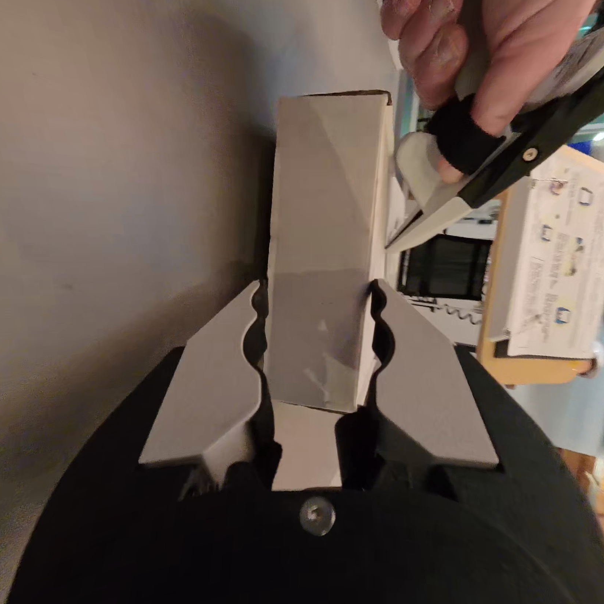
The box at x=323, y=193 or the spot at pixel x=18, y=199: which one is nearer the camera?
The spot at pixel x=18, y=199 sits closer.

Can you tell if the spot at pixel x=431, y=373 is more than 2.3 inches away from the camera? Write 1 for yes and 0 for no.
1

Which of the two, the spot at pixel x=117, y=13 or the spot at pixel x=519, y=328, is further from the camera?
The spot at pixel x=519, y=328.

